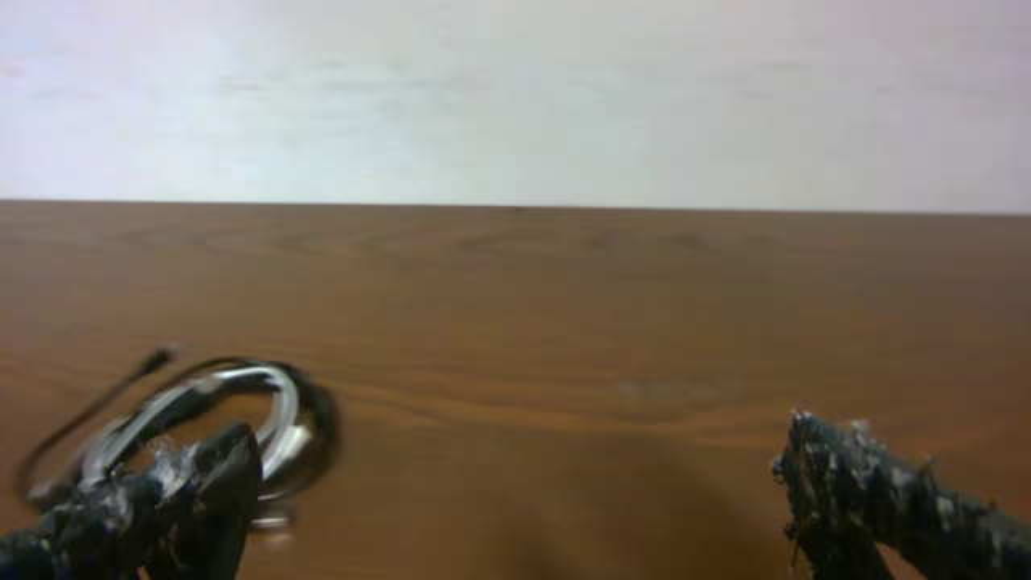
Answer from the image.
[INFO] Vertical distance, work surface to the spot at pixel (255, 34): 196 mm
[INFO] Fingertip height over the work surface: 168 mm
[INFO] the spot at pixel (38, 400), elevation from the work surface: 0 mm
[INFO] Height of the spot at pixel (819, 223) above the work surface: 0 mm
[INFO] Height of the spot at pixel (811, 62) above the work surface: 154 mm
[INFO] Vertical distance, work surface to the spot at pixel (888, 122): 96 mm
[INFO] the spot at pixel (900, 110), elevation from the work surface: 108 mm
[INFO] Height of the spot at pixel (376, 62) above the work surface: 163 mm
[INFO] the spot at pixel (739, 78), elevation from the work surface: 140 mm
